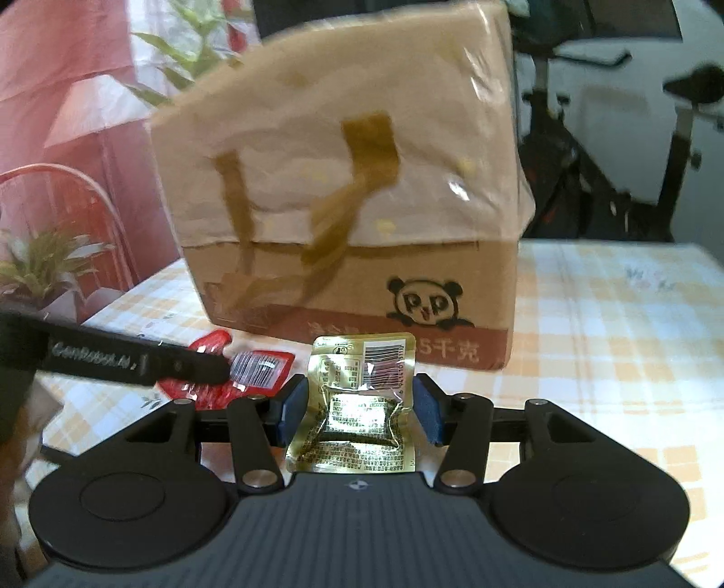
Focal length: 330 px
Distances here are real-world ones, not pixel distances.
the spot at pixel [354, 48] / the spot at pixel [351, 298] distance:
153 millimeters
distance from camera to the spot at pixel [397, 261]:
193 millimeters
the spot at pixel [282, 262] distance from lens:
230 millimeters
